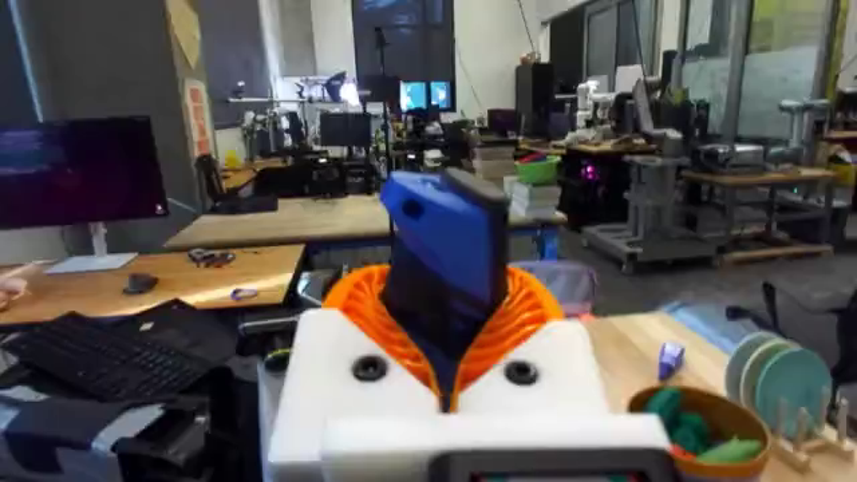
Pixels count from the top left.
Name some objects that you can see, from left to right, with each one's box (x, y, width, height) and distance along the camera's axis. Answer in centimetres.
black monitor: [0, 116, 169, 113], 158.3 cm
black keyboard: [3, 313, 207, 89], 73.6 cm
black computer mouse: [123, 273, 35, 22], 142.3 cm
black monitor: [320, 112, 52, 35], 397.6 cm
book stack: [473, 146, 43, 40], 249.6 cm
book stack: [506, 179, 55, 39], 225.8 cm
green bowl: [516, 158, 44, 27], 229.0 cm
gray metal cart: [582, 155, 134, 119], 397.1 cm
brown bowl: [628, 386, 143, 95], 56.0 cm
purple tube: [657, 341, 27, 41], 81.3 cm
green toy vegetable: [698, 438, 65, 25], 49.7 cm
teal plate: [724, 331, 54, 71], 65.2 cm
teal plate: [755, 347, 77, 91], 62.8 cm

